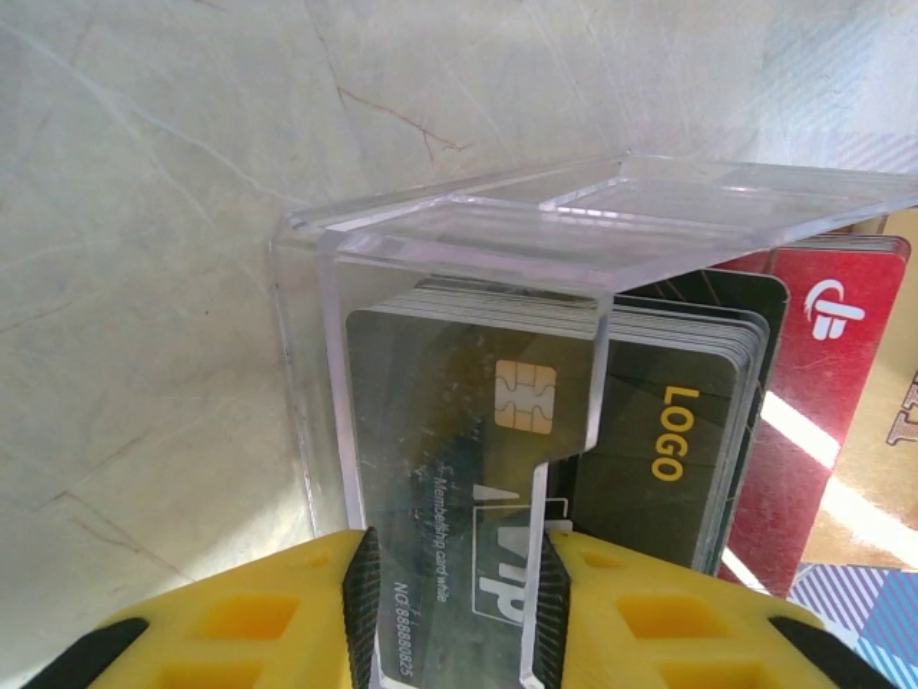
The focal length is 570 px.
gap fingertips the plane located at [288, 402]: no plane visible
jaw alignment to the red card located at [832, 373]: right by 64 millimeters, then up by 26 millimeters
